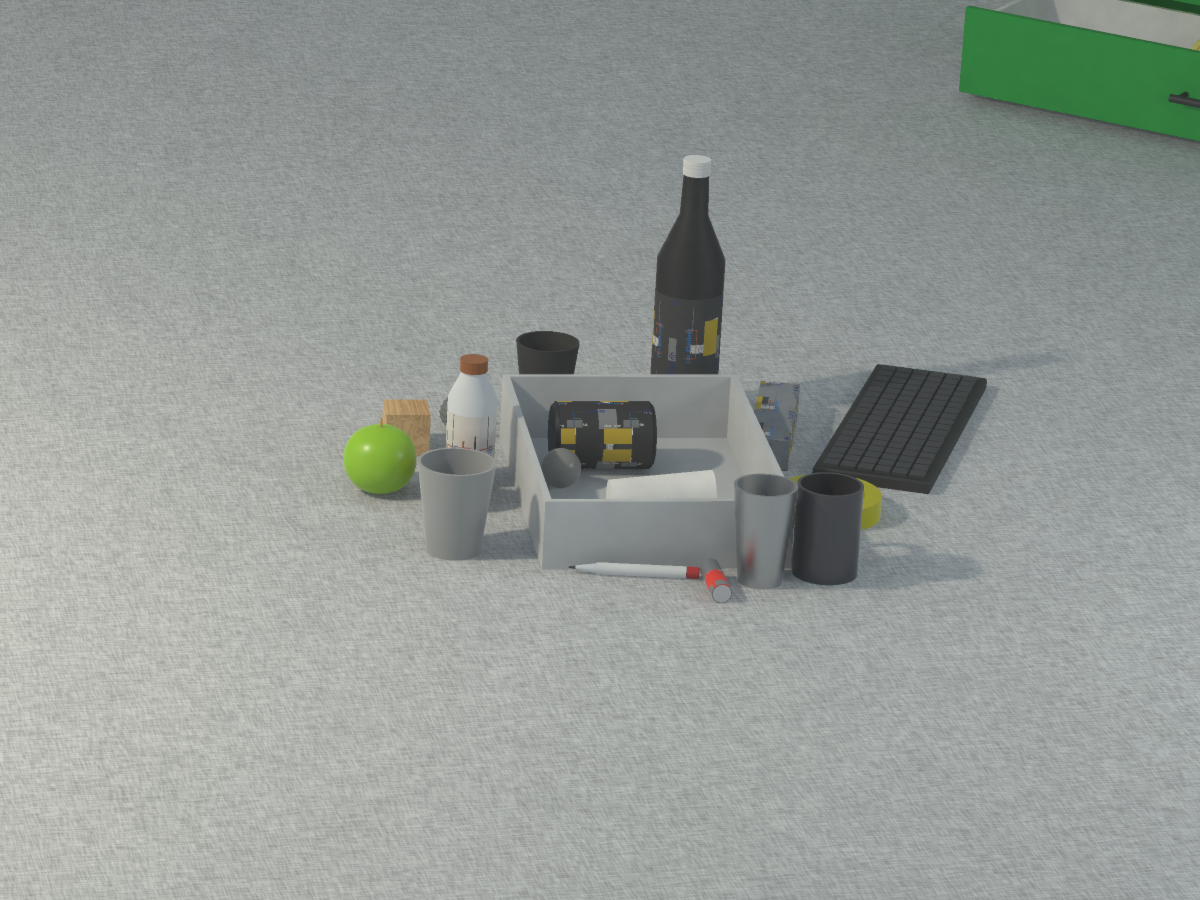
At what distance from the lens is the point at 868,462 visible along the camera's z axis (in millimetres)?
5111

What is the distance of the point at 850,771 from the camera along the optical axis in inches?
172.92

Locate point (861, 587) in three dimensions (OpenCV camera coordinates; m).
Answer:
(0.268, 0.141, 4.819)

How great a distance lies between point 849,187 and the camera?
240.21 inches

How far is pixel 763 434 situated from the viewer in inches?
197.25

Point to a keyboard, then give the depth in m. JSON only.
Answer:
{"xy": [902, 427], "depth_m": 5.220}

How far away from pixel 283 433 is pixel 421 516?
27.8 centimetres

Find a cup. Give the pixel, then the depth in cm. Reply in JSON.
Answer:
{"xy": [763, 528], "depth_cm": 476.9}

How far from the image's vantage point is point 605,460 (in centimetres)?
505.9

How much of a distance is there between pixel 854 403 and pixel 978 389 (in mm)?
160

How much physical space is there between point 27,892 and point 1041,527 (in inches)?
54.22

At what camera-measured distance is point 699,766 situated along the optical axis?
14.388ft

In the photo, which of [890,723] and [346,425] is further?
[346,425]

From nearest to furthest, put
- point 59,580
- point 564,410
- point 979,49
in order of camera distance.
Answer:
point 59,580 → point 564,410 → point 979,49

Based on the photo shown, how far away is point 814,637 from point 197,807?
0.741 m

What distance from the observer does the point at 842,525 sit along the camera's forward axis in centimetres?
479.9

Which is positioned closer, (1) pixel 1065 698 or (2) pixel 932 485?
(1) pixel 1065 698

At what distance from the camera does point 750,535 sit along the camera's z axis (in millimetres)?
4777

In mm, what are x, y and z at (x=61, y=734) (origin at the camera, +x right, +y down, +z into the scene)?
(-503, 266, 4380)
